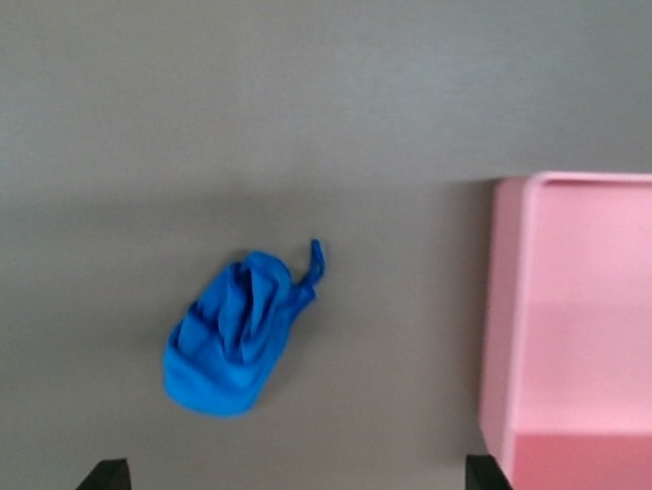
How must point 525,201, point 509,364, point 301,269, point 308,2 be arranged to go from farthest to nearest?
point 301,269
point 308,2
point 509,364
point 525,201

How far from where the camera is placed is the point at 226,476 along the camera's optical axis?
49.8 cm

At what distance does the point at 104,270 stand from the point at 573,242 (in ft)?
1.25

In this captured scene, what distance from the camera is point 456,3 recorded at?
424 millimetres

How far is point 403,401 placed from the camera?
48.2cm

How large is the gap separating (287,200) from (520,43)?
0.21 m

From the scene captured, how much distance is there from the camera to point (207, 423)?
49.0cm

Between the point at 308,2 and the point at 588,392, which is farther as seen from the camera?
the point at 588,392

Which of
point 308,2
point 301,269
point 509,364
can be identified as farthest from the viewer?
point 301,269

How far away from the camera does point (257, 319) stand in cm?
42.3

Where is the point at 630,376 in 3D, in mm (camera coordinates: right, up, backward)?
(259, -112, -472)

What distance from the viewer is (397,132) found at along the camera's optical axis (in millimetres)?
442

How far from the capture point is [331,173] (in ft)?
1.47

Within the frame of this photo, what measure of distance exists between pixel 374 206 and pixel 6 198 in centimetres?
29.4

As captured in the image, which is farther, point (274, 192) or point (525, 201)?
point (274, 192)

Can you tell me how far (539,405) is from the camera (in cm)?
47.9

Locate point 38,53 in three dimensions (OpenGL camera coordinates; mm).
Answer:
(-218, 145, -435)

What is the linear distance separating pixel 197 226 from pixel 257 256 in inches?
2.48

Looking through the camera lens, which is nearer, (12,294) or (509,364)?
(509,364)

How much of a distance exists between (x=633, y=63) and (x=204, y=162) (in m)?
0.34

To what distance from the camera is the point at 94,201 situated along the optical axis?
456mm

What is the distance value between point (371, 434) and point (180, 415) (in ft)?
0.55

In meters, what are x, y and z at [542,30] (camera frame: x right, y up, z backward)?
(0.163, 0.162, -0.426)
